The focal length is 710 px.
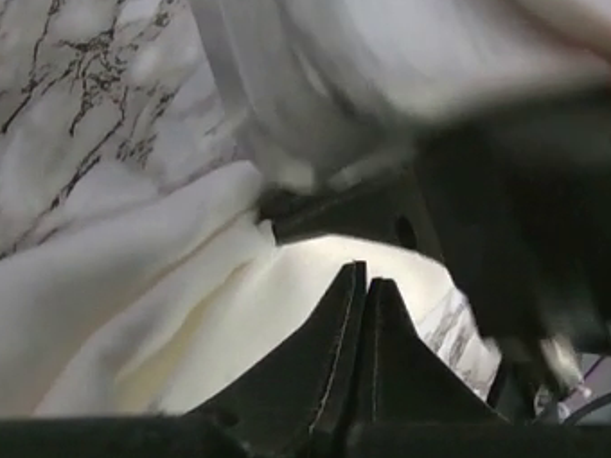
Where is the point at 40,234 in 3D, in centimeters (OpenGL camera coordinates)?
(-5.6, -0.1, -15.8)

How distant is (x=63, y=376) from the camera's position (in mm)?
156

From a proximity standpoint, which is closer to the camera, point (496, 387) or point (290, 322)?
point (290, 322)

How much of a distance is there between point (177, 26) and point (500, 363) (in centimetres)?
31.8

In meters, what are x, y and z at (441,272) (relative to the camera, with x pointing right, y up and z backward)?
(0.066, -0.021, -0.337)

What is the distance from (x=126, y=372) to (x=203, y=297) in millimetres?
29

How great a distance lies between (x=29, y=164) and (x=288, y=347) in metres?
0.081

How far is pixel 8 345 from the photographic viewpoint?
0.479 ft

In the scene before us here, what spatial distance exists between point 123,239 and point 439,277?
0.199 meters

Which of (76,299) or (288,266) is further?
(288,266)

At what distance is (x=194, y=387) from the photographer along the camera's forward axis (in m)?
0.188

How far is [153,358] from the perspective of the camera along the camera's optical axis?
17.3 centimetres

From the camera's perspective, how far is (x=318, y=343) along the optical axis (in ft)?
0.340

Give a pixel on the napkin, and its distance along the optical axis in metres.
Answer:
(92, 304), 0.161 metres

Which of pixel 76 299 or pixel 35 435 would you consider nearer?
pixel 35 435

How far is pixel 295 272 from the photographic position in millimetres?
223

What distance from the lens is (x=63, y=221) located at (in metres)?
0.162

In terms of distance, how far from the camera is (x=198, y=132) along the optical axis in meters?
0.194
